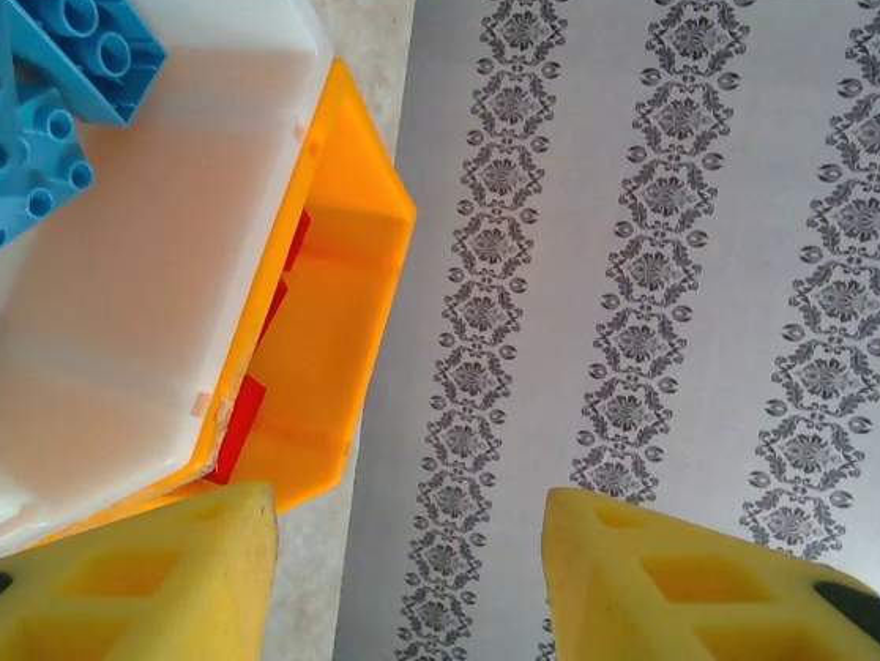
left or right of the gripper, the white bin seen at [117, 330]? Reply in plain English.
To grasp the white bin seen at [117, 330], the jaws have to slide left.
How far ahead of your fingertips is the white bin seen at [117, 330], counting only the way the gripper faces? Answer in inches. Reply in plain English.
The forward offset of the white bin seen at [117, 330] from the gripper's fingertips along the tool axis is 3.6 in.
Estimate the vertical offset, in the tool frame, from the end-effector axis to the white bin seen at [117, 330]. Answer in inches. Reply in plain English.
The up/down offset of the white bin seen at [117, 330] from the tool axis, in the tool frame, is 0.8 in down.
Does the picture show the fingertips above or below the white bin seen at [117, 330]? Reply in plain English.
The fingertips appear below the white bin seen at [117, 330] in the picture.
